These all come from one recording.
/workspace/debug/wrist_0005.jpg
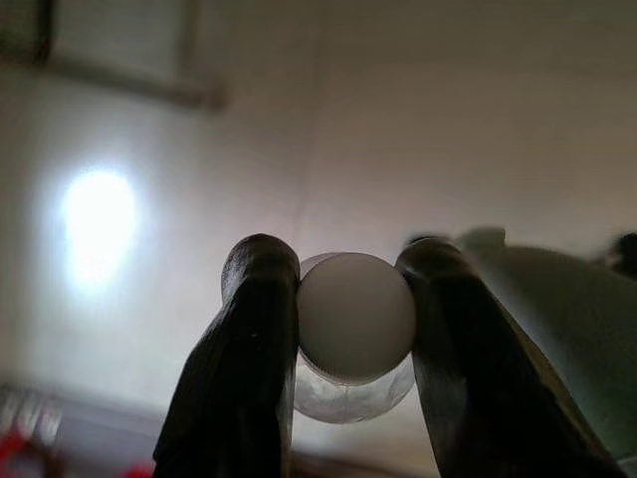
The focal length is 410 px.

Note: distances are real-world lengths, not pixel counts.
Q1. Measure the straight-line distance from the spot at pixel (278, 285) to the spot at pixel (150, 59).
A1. Around 84.0 cm.

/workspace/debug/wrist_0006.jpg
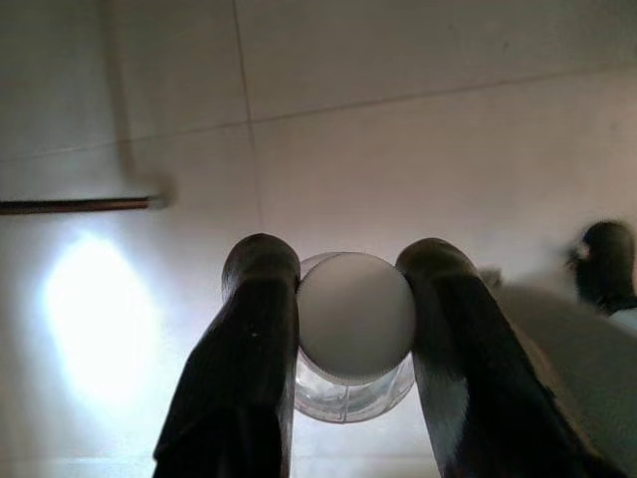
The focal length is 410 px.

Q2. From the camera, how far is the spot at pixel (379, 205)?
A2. It's about 65.3 cm away.

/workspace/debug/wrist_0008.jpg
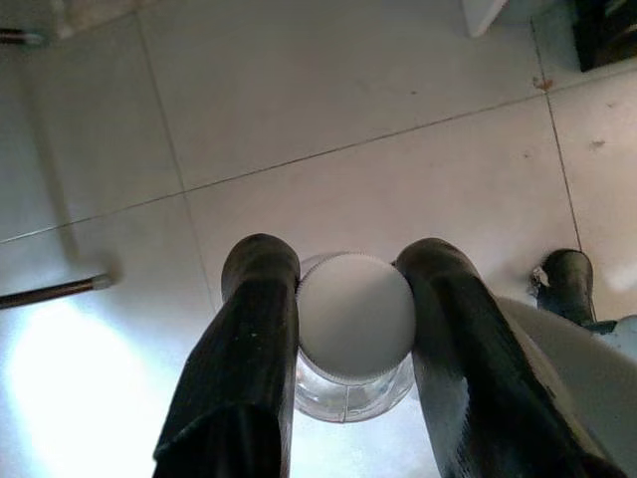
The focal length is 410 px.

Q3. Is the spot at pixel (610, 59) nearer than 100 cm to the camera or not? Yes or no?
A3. yes

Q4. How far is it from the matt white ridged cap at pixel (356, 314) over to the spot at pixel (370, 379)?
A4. They're about 1.3 cm apart.

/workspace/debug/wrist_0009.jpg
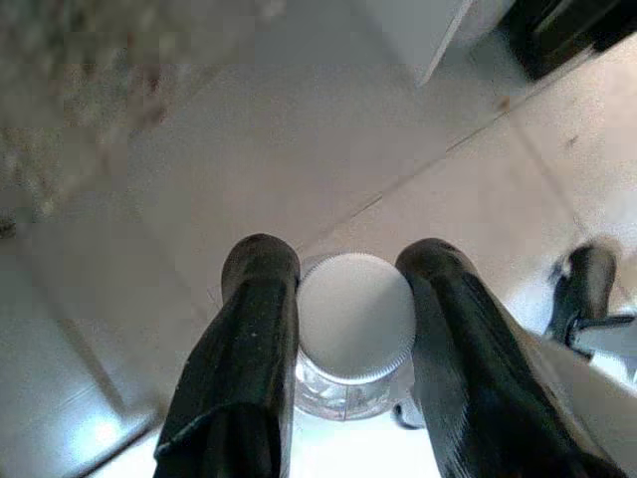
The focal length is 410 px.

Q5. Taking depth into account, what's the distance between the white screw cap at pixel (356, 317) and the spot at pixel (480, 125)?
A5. It comes to 62.4 cm.

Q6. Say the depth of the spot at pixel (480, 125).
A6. About 62.9 cm from the camera.

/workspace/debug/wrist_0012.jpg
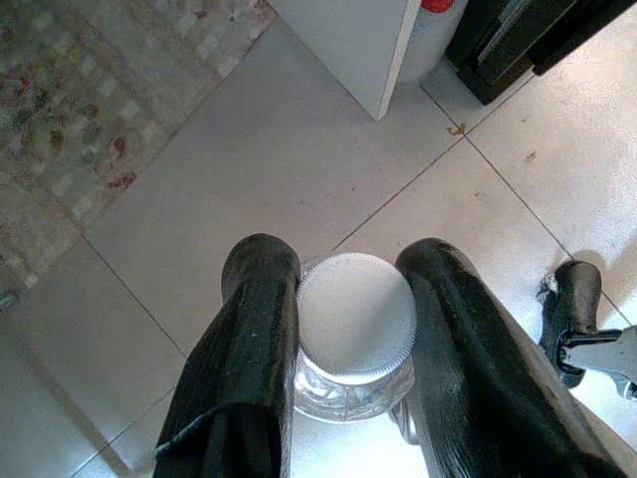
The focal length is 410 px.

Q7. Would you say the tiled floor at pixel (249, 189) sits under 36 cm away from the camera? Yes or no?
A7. no

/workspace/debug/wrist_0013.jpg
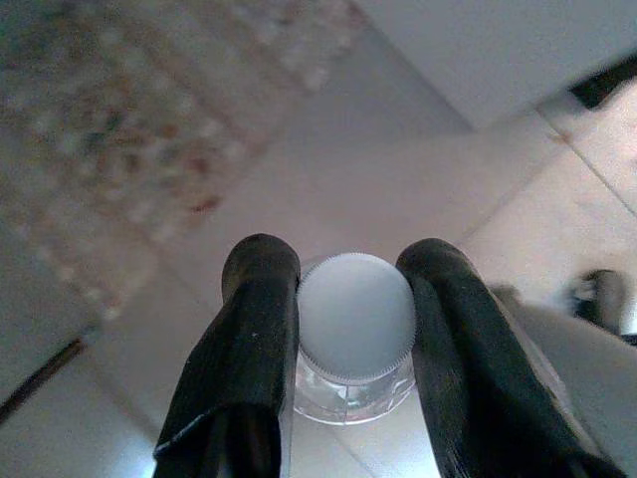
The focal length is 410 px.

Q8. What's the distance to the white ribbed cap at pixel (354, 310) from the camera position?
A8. That's 8.8 cm.

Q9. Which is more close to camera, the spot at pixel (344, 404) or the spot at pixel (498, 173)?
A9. Pretty sure it's the spot at pixel (344, 404).

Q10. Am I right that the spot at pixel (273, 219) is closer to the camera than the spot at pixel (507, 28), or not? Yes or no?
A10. no

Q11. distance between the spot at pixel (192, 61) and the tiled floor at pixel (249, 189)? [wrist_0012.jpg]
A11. It comes to 23.7 cm.

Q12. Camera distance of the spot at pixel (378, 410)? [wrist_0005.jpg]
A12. Looks like 10.7 cm.

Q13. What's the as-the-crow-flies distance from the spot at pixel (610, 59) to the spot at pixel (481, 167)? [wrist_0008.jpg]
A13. roughly 22.8 cm

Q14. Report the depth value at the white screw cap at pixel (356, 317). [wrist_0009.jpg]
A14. 8.6 cm.

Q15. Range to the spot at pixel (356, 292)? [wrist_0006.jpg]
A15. Close to 8.8 cm.

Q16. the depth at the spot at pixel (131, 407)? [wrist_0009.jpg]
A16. Looks like 73.7 cm.

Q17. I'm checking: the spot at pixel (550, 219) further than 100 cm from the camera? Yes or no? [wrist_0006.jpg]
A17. no

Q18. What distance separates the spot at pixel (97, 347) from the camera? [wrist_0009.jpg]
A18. Maybe 74.1 cm.

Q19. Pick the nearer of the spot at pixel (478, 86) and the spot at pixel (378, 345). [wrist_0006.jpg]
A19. Looks like the spot at pixel (378, 345).

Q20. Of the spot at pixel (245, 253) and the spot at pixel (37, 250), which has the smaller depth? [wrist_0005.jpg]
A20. The spot at pixel (245, 253) is in front.

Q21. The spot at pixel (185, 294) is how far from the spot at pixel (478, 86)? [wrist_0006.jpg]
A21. Close to 60.5 cm.

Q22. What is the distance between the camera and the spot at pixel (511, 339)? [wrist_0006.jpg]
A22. Around 6.2 cm.

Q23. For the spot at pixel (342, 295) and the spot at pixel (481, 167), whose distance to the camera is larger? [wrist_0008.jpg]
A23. The spot at pixel (481, 167) is more distant.

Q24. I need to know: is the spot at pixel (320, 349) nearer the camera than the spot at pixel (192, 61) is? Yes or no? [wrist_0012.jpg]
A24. yes

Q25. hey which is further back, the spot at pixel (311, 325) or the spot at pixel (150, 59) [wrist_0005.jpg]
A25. That's the spot at pixel (150, 59).

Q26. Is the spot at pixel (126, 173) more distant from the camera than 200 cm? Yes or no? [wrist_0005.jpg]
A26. no

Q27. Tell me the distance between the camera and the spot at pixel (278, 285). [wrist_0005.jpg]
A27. 7.7 cm, roughly.

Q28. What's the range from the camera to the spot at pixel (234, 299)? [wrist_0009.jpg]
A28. Roughly 7.3 cm.

